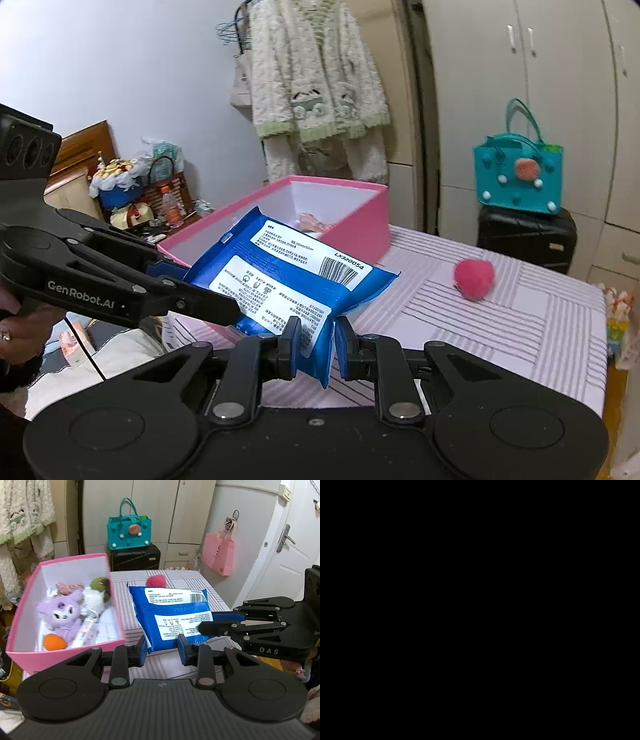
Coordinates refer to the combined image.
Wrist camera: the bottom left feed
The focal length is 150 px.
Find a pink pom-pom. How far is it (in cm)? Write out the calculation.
Position in the image: (156, 581)
Edge pixels: (146, 580), (166, 581)
Size in pixels = √((166 − 146)² + (581 − 580)²) = 20 px
Actual size ≈ 6.2 cm
Depth = focal length × actual size / size in pixels = 150 × 6.2 / 20 = 46.5 cm
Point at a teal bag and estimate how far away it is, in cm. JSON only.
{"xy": [129, 533], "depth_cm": 88.9}
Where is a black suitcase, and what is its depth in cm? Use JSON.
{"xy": [136, 558], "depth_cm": 97.8}
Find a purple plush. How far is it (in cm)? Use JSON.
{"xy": [60, 616], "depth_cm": 24.1}
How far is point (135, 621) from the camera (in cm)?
36.3
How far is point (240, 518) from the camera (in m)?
0.820
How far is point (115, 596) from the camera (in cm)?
41.6
